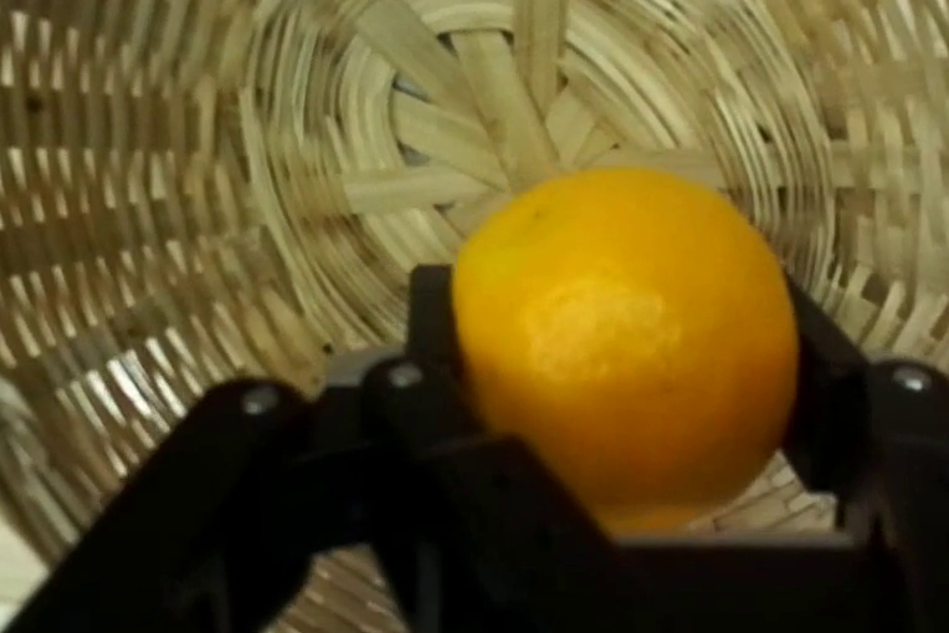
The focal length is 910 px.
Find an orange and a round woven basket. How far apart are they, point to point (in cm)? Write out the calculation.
Orange: pixel (624, 311), depth ≈ 12.6 cm
Round woven basket: pixel (14, 148), depth ≈ 14.2 cm
Difference across the image ≈ 9.5 cm
Depth difference = 14.2 − 12.6 = 1.6 cm
Straight-line distance = √(difference across the image² + depth difference²) = √(9.5² + 1.6²) = 9.6 cm
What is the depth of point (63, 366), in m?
0.146
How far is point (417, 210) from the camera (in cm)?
17.6
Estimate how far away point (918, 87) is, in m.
0.148
